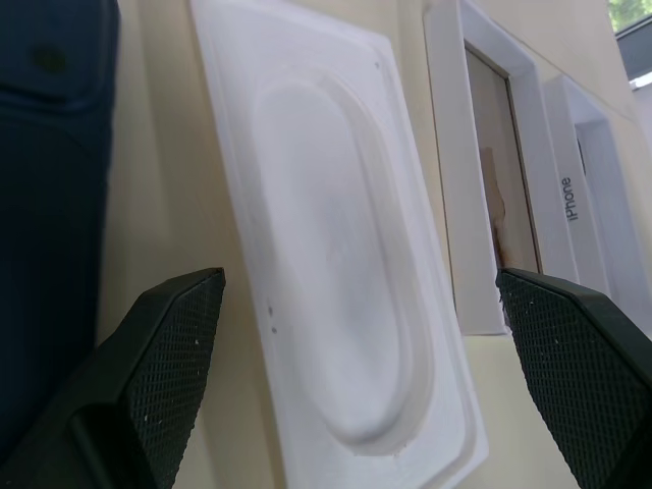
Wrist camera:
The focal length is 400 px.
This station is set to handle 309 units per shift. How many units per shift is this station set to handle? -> The station is set to handle 309 units per shift.
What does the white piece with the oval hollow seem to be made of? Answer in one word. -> Plastic
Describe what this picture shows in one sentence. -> Two black gripper fingers are spread over a white tray with a long oval hollow, with open white boxes to the right and a dark blue object to the left on a pale surface.
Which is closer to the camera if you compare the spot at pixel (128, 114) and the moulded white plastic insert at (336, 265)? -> The spot at pixel (128, 114) is nearer the lens.
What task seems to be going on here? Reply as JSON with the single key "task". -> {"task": "handling phone packaging parts"}
